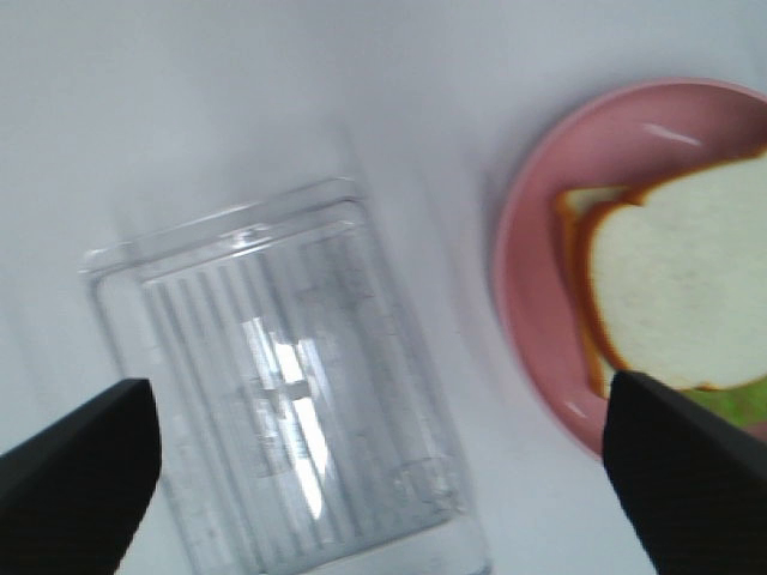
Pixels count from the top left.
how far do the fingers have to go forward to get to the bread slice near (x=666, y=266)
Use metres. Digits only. 0.180
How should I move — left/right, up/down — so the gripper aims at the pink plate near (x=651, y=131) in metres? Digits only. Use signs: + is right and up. (0.148, 0.024)
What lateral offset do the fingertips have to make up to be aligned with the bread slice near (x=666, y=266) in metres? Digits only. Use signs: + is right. 0.149
